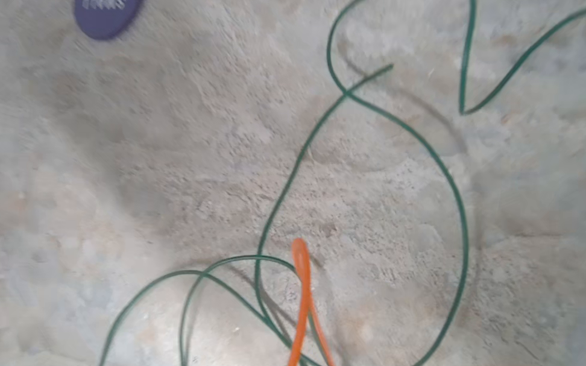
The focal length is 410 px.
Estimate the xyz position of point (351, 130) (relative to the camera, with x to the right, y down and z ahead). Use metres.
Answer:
(0.026, -0.022, 0.190)

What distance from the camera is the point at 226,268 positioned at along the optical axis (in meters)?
0.196

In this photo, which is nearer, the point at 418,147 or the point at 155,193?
the point at 418,147

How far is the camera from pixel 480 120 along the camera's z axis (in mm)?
176

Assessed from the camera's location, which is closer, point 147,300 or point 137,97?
point 147,300

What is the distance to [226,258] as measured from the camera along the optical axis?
0.196 m

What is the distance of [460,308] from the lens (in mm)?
166

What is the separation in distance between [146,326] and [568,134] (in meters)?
0.207

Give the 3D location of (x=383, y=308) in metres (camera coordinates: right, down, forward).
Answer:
(0.038, 0.051, 0.173)

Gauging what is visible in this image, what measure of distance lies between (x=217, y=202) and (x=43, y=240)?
0.378ft

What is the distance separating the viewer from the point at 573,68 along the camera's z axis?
6.67 inches

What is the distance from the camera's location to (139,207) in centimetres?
21.6

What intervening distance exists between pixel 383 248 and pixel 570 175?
0.075 metres

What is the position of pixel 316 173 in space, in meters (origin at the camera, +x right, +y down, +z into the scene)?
(0.010, -0.003, 0.192)

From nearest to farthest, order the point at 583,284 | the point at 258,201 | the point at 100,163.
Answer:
1. the point at 583,284
2. the point at 258,201
3. the point at 100,163

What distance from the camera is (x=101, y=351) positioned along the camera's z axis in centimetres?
20.8

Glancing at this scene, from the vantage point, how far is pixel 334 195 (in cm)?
18.7

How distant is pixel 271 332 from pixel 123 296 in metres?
0.085

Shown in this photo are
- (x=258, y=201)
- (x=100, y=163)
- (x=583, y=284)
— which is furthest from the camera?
(x=100, y=163)

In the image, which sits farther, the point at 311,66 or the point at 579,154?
the point at 311,66

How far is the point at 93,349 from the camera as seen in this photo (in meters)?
0.209

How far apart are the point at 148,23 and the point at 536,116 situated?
0.203 m

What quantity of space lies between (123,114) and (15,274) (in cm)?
11.2
